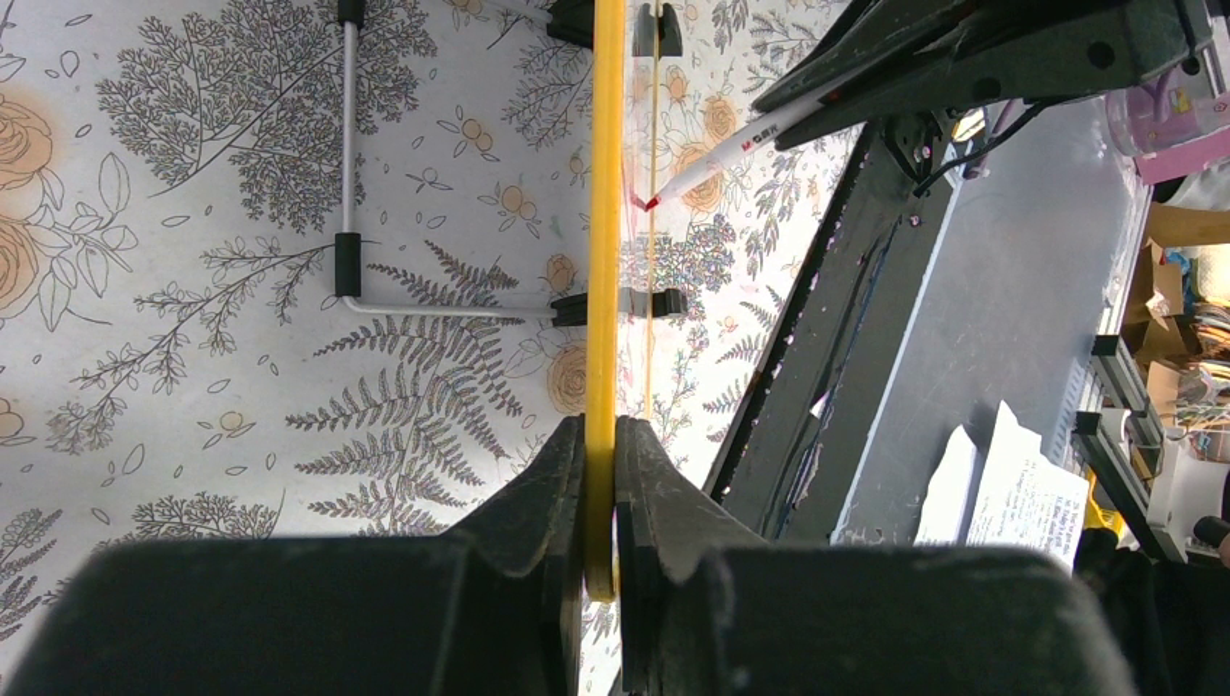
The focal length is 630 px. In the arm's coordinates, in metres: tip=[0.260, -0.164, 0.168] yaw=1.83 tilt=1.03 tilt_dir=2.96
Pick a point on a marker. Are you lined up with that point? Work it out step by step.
Marker: at (757, 134)
Where the gripper would land if lowered straight down: (408, 401)
Gap right in the picture ≈ 0.095 m
Gap up in the picture ≈ 0.105 m
Picture right, in the arm's axes = (cos(yaw), sin(yaw)) = (cos(1.83), sin(1.83)) = (-0.256, 0.967)
Picture up, in the arm's axes = (-sin(yaw), cos(yaw)) = (-0.967, -0.256)
Move = gap right × picture right + gap up × picture up = 0.095 × (-0.256, 0.967) + 0.105 × (-0.967, -0.256) = (-0.126, 0.065) m
Target = tip + move = (0.260, -0.164) + (-0.126, 0.065) = (0.134, -0.099) m
Length of the move = √((-0.126)² + 0.065²) = 0.142 m
Lined up (within 0.02 m)? 0.142 ≥ 0.02, so no
